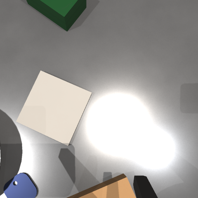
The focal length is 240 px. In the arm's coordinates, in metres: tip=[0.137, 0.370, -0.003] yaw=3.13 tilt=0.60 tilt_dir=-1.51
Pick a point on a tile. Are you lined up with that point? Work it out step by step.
Tile: pixel (54, 107)
Going straight down, the gripper lands at: (70, 163)
Offset right in the image ≈ -0.015 m
Offset up in the image ≈ 0.053 m
Image right, in the arm's axes = (cos(yaw), sin(yaw)) = (cos(3.13), sin(3.13)) = (-1.000, 0.012)
Image up, in the arm's axes = (-sin(yaw), cos(yaw)) = (-0.012, -1.000)
Move = offset right · image right + offset up · image up = -0.015 · (-1.000, 0.012) + 0.053 · (-0.012, -1.000) = (0.014, -0.053) m
Target = tip + move = (0.137, 0.370) + (0.014, -0.053) = (0.151, 0.317) m
Length of the move = √(0.014² + (-0.053)²) = 0.055 m
Lined up (within 0.02 m)? 0.055 ≥ 0.02, so no
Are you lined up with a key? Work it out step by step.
Key: pixel (21, 187)
Going straight down, the gripper lands at: (70, 163)
Offset right in the image ≈ -0.046 m
Offset up in the image ≈ -0.022 m
Image right, in the arm's axes = (cos(yaw), sin(yaw)) = (cos(3.13), sin(3.13)) = (-1.000, 0.012)
Image up, in the arm's axes = (-sin(yaw), cos(yaw)) = (-0.012, -1.000)
Move = offset right · image right + offset up · image up = -0.046 · (-1.000, 0.012) + (-0.022) · (-0.012, -1.000) = (0.046, 0.021) m
Target = tip + move = (0.137, 0.370) + (0.046, 0.021) = (0.183, 0.391) m
Length of the move = √(0.046² + 0.021²) = 0.051 m
Lined up (within 0.02 m)? 0.051 ≥ 0.02, so no
